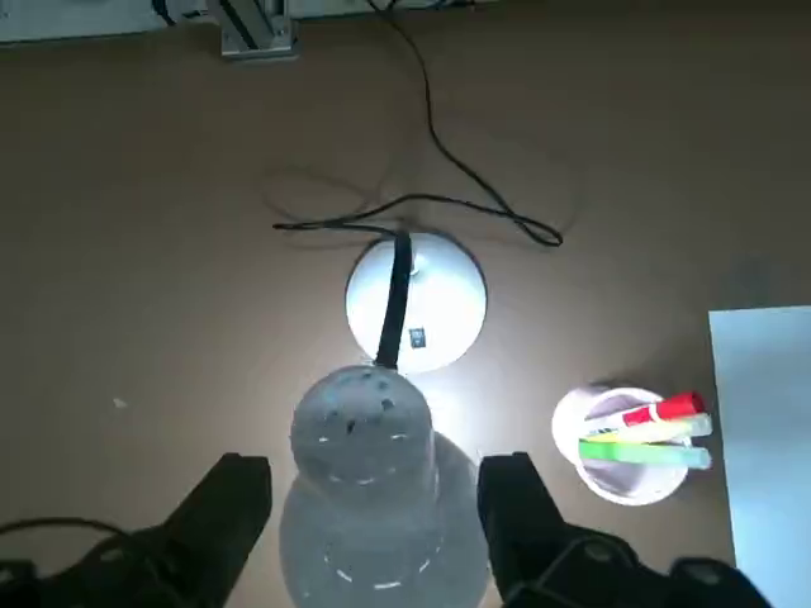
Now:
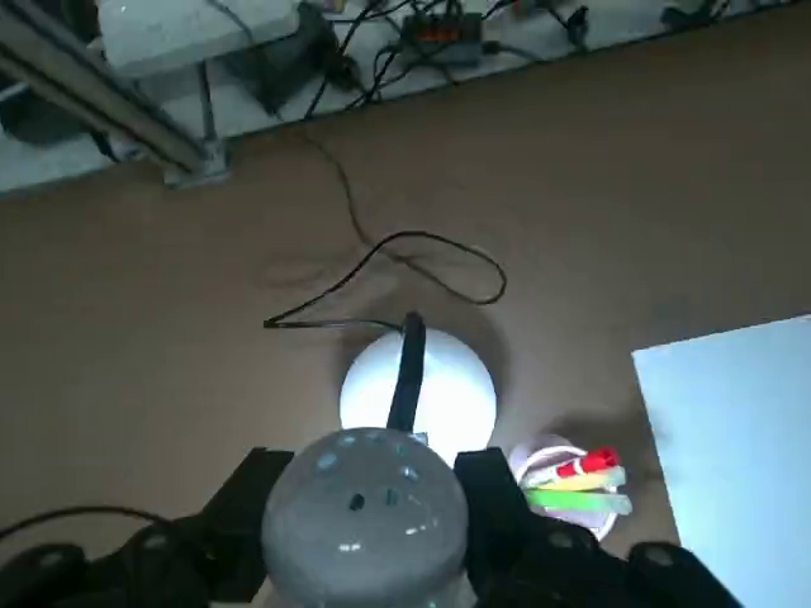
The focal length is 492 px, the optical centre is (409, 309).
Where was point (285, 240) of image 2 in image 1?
[347, 136]
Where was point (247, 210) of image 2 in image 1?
[310, 98]
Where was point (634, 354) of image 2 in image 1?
[710, 314]
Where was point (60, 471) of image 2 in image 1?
[59, 349]
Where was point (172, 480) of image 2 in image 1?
[182, 377]
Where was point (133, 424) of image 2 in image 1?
[147, 311]
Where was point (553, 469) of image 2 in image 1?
[618, 416]
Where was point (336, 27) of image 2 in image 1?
out of view
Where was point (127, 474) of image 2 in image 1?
[132, 363]
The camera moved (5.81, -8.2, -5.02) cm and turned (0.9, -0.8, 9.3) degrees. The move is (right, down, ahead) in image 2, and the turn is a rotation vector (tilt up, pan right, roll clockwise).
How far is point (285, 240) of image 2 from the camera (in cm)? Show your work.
Match in image 1: (347, 136)
Lens distortion: small
Without the rotation = (347, 136) rotated by (-0.9, 0.8, -9.3) degrees = (328, 157)
Disparity in y = 157 - 240 = -83 px
Pixels from centre = 157 - 309 = -152 px
Depth = (focal length * move down - pixels from centre * move ahead) / disparity = (492 * (-8.2) - (-152) * (-5.02)) / (-83) = (-4034.4 - 763.04) / (-83) = -4797.44 / (-83) = 57.8 cm
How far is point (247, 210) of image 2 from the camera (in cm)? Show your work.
Match in image 1: (310, 98)
Lens distortion: small
Without the rotation = (310, 98) rotated by (-0.9, 0.8, -9.3) degrees = (286, 126)
Disparity in y = 126 - 210 = -84 px
Pixels from centre = 126 - 309 = -183 px
Depth = (focal length * move down - pixels from centre * move ahead) / disparity = (492 * (-8.2) - (-183) * (-5.02)) / (-84) = (-4034.4 - 918.66) / (-84) = -4953.06 / (-84) = 59.0 cm
